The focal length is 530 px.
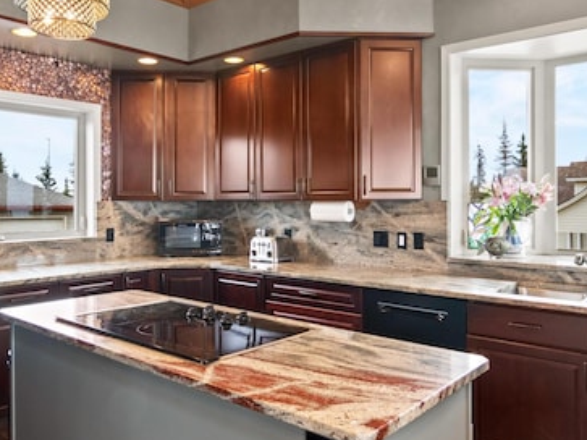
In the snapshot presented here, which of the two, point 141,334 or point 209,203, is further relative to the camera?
point 209,203

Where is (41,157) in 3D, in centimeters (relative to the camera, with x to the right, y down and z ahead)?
(-186, -46, 381)

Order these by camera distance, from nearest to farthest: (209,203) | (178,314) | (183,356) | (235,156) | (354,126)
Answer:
1. (183,356)
2. (178,314)
3. (354,126)
4. (235,156)
5. (209,203)

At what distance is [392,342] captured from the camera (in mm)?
1803

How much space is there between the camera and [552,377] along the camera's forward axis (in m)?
2.53

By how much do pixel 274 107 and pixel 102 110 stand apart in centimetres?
136

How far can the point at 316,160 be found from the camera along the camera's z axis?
3.60 metres

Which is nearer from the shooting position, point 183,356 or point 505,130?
point 183,356

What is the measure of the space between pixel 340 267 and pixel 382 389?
2.39 metres

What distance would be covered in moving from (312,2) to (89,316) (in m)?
2.25

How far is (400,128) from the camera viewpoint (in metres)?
3.41

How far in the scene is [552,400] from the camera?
2547mm

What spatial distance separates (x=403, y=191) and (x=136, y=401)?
225 centimetres

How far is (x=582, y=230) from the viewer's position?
3.33 metres

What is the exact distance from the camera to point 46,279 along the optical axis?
10.2 ft

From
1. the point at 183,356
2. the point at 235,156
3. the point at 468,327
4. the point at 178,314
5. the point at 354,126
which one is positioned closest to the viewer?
the point at 183,356

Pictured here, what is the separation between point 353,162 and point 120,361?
2.15 m

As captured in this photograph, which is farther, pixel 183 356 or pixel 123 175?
pixel 123 175

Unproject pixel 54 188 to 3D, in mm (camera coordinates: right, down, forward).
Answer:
(-1795, -239, 3896)

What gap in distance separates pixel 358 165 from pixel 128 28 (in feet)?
5.88

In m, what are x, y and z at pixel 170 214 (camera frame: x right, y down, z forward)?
(-1.08, -0.05, 4.59)

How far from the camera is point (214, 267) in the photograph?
3837 mm

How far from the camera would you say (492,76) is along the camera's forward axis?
349 cm
